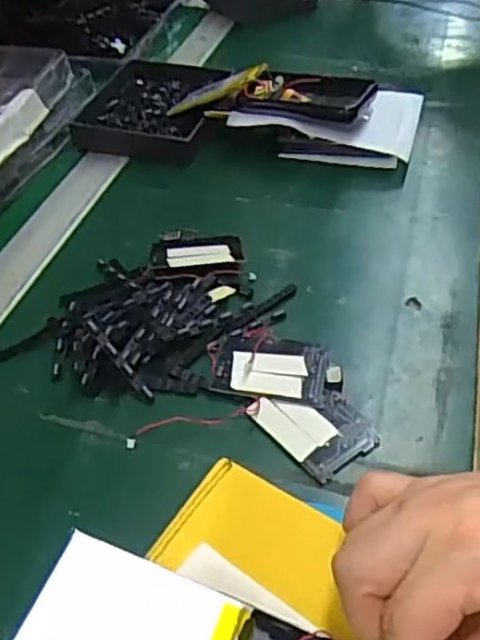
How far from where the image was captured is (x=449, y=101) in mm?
665

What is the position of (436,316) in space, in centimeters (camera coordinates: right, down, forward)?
(12.5, -0.2, 43.5)

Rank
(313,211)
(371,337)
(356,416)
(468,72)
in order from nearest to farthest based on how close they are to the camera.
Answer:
(356,416), (371,337), (313,211), (468,72)

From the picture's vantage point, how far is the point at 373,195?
1.774ft

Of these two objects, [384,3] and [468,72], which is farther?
[384,3]

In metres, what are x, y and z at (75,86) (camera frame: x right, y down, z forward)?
(-0.150, -0.213, 0.616)

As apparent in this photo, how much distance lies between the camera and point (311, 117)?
557mm

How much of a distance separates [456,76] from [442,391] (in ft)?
1.51

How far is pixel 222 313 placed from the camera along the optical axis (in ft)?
1.41

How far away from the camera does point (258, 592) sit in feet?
1.01

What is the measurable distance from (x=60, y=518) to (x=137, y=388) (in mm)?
85

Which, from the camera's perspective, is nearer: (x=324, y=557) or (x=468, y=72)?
(x=324, y=557)

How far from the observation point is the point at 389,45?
2.488 feet

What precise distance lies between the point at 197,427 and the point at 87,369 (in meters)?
0.08

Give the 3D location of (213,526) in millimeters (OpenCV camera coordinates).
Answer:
(-13, 99, 328)

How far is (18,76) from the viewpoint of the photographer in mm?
652

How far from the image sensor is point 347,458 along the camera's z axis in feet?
1.18

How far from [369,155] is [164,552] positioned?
37.4 cm

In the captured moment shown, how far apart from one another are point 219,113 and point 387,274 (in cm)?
22.6

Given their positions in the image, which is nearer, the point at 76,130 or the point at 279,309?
the point at 279,309

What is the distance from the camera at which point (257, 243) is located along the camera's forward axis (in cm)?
49.5

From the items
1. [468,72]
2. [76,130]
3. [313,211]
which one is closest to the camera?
[313,211]

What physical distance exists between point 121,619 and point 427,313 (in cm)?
26.7
